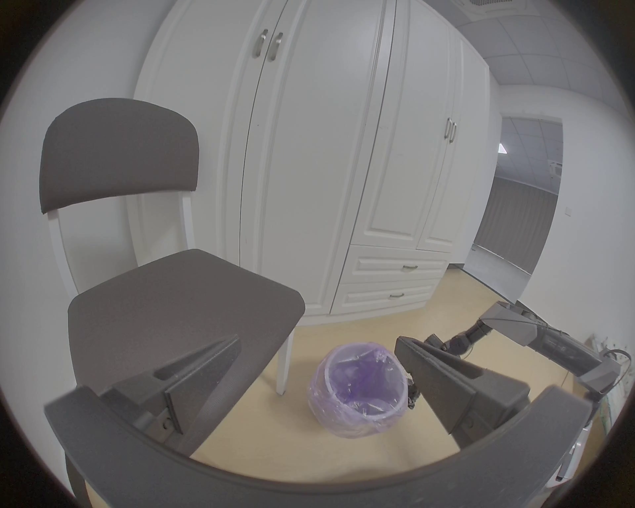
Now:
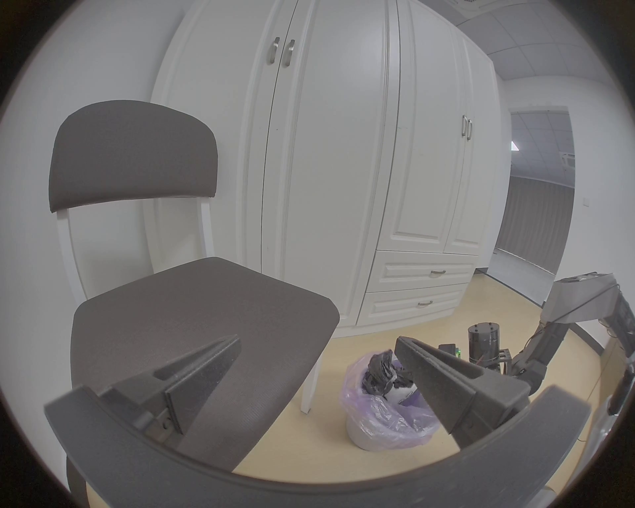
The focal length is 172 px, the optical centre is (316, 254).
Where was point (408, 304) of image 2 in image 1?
[380, 295]
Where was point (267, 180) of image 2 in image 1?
[246, 175]
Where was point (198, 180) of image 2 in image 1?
[180, 176]
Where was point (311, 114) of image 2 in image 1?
[293, 112]
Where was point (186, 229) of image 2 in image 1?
[168, 220]
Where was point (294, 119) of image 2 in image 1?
[276, 116]
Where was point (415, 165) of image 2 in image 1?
[393, 166]
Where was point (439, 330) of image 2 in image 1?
[411, 321]
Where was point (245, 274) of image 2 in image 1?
[223, 266]
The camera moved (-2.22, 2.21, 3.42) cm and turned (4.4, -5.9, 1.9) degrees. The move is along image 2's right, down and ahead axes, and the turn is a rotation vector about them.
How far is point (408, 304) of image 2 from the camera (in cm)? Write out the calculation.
In image 1: (380, 295)
Lens distortion: too large to triangulate
Depth: about 77.1 cm
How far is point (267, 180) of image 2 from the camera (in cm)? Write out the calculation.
In image 1: (246, 175)
Lens distortion: too large to triangulate
Depth: about 45.1 cm
